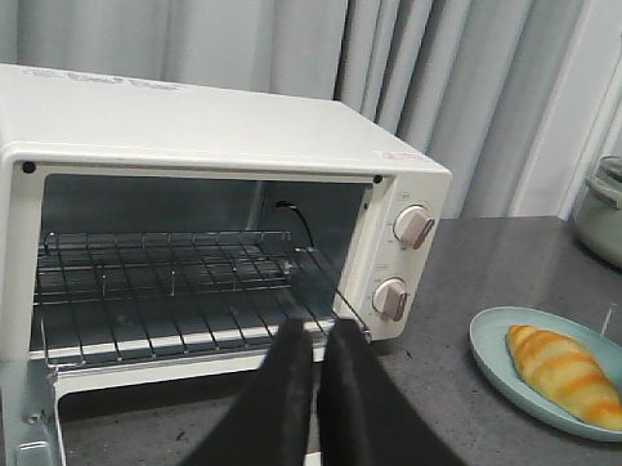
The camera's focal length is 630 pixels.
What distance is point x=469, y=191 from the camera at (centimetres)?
Maybe 106.5 centimetres.
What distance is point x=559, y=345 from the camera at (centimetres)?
Maybe 63.9 centimetres.
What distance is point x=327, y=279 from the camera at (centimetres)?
Maybe 62.1 centimetres.
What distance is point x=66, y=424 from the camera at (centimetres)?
Maybe 46.7 centimetres.
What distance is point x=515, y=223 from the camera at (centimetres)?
Maybe 107.3 centimetres.
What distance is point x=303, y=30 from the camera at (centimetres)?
Maybe 78.3 centimetres.
